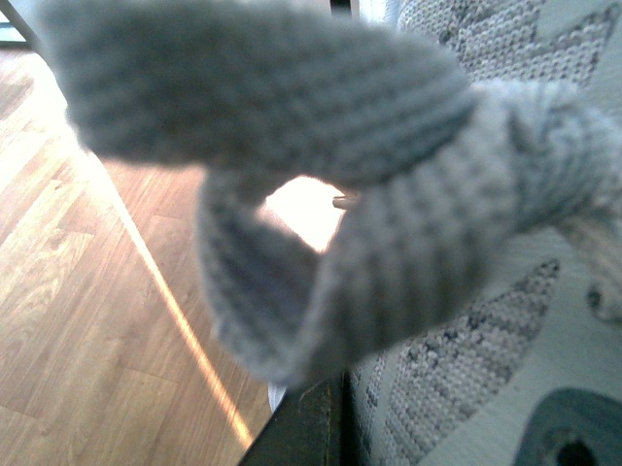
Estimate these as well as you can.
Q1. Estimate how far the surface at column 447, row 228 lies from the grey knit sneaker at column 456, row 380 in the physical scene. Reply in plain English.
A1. The direct distance between the grey knit sneaker at column 456, row 380 and the surface at column 447, row 228 works out to 2.8 cm.

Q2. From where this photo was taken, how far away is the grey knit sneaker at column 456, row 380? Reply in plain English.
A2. The distance between the camera and the grey knit sneaker at column 456, row 380 comes out to 6.6 cm.

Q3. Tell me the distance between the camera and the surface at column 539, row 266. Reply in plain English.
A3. The surface at column 539, row 266 sits 5.9 cm from the camera.

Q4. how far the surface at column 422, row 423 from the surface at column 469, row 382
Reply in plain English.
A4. The surface at column 469, row 382 lies at a distance from the surface at column 422, row 423 of about 1.1 cm.

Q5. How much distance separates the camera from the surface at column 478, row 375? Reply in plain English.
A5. The camera is separated from the surface at column 478, row 375 by 6.4 cm.

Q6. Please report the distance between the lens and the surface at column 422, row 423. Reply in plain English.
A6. Judging by eye, the surface at column 422, row 423 is 6.7 cm from the camera.

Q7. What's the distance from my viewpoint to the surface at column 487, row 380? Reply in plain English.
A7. The distance from the camera to the surface at column 487, row 380 is 6.3 cm.

